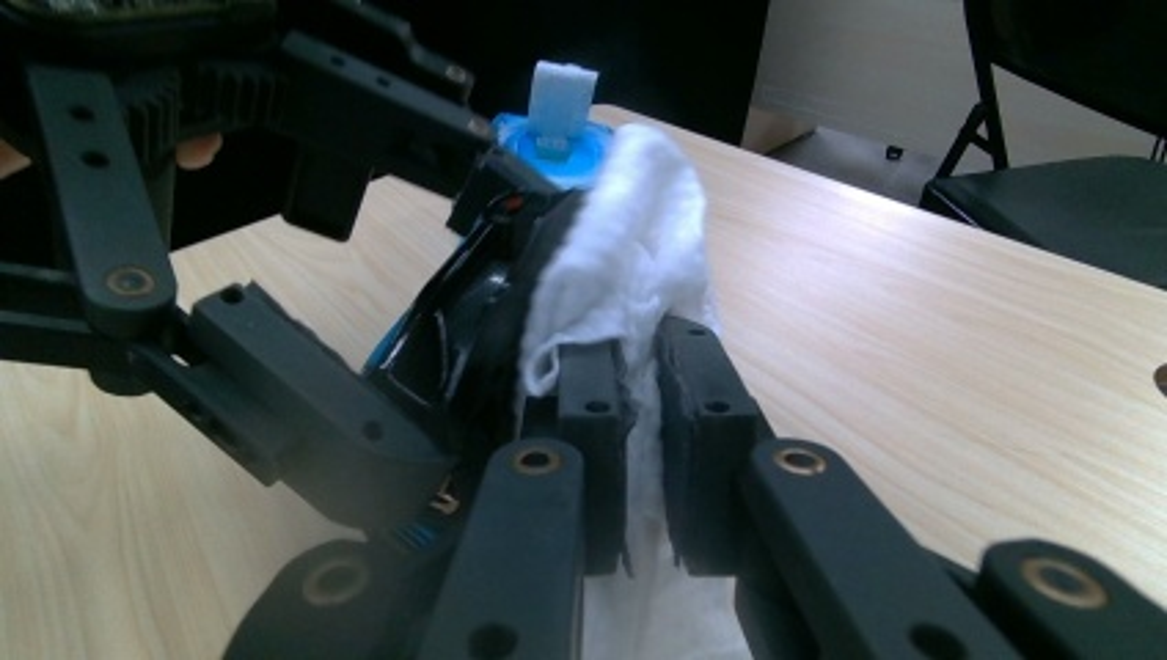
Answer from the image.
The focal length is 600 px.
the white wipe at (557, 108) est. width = 3.6 centimeters
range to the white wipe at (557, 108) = 37.0 centimeters
